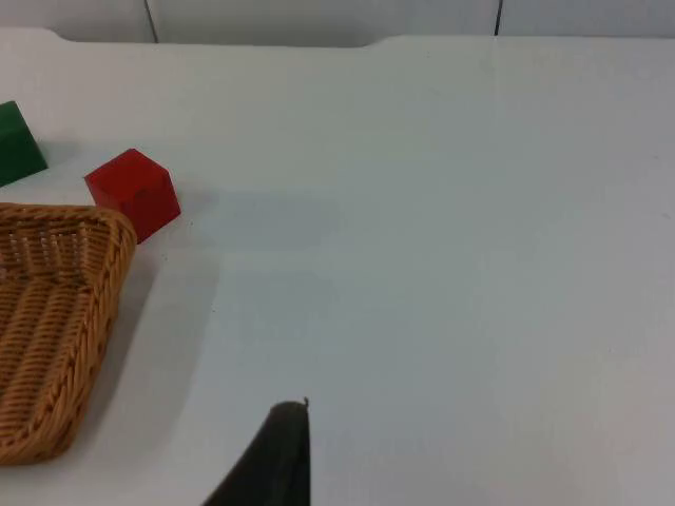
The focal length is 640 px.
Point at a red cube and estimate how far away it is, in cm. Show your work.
Position in the image: (133, 194)
Opposite edges: (110, 159), (161, 227)
Span in pixels = √((161 − 110)² + (227 − 159)²) = 85 px
Real span ≈ 6.7 cm
Depth = focal length × real span / span in pixels = 640 × 6.7 / 85 = 50.4 cm
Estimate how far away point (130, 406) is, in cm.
43.8
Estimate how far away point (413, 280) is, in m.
0.497
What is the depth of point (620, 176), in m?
0.564
